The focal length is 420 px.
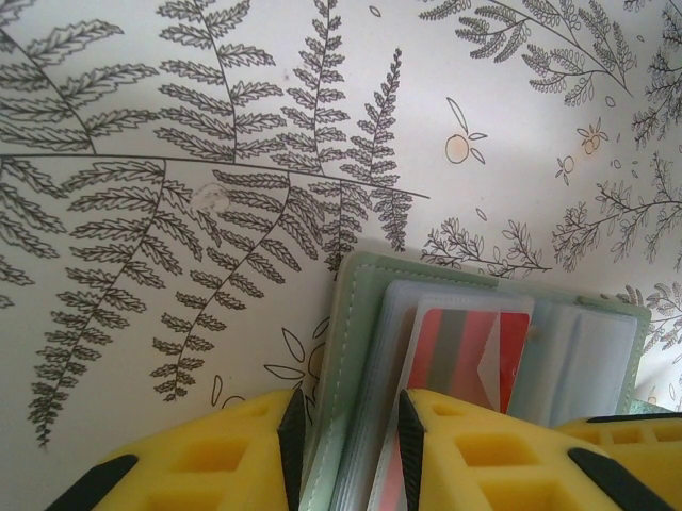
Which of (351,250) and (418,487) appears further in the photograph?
(351,250)

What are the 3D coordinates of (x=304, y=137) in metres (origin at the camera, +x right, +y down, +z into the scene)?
(-0.009, -0.026, 0.091)

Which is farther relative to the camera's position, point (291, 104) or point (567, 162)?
point (567, 162)

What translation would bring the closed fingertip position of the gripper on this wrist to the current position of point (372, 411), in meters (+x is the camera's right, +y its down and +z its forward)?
(0.005, 0.003, 0.007)

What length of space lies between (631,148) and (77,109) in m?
0.18

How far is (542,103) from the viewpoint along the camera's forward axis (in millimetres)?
129

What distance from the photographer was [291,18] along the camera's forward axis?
8.6cm

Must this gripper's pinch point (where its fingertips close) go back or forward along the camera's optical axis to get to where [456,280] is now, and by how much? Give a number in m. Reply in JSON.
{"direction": "forward", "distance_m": 0.027}

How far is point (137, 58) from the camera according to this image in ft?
0.24

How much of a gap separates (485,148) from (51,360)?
0.379 ft

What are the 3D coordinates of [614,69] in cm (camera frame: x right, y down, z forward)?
(9.5, -6.6, 14.5)

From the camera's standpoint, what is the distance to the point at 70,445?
0.08 m

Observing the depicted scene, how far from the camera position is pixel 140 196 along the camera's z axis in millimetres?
77

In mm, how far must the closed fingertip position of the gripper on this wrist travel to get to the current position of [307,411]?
15

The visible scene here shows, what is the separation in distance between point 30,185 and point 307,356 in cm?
6.5

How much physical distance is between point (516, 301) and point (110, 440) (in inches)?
4.22

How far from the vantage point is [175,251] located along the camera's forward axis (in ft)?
0.27

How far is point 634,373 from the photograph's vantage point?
0.19m

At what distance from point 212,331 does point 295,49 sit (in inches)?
2.46

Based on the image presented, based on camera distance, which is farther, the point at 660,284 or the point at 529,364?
the point at 660,284

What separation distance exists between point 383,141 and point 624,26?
111mm

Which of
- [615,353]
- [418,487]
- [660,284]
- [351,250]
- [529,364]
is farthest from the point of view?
[660,284]

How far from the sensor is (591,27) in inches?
5.31

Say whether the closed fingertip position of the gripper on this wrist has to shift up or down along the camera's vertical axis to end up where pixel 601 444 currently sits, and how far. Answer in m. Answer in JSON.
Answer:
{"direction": "down", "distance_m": 0.021}

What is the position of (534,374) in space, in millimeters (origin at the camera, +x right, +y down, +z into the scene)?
(61, 38, 133)

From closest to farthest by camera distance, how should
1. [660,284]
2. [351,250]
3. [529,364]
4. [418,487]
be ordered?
[418,487]
[351,250]
[529,364]
[660,284]

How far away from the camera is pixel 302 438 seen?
9.0cm
